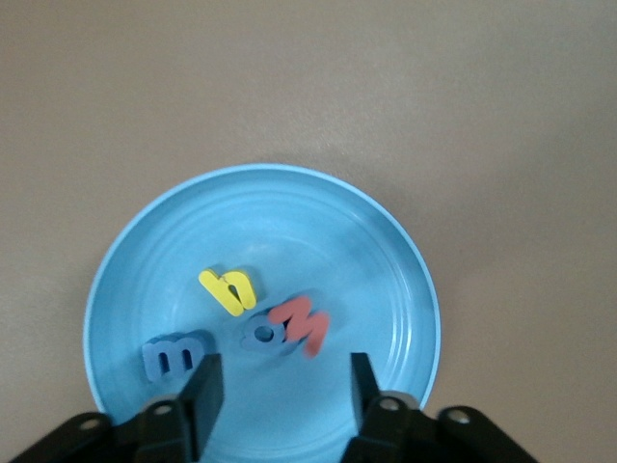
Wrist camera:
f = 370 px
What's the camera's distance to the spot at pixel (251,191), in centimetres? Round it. 21
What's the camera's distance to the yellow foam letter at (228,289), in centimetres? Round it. 22
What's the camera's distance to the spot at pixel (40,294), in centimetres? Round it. 22
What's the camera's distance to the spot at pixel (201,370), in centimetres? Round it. 14
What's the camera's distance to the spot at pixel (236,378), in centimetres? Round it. 23
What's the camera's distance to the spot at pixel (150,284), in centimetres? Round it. 22
